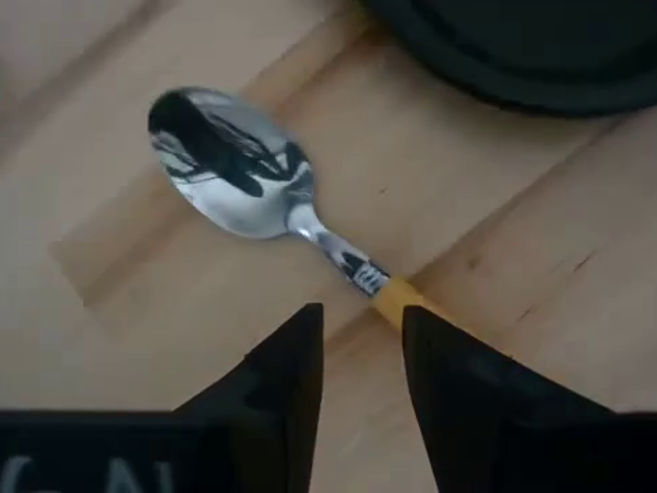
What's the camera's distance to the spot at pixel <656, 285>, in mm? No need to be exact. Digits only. 151
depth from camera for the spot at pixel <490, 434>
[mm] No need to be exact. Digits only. 61
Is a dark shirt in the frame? Nope
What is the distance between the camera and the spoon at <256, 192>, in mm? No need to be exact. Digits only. 164
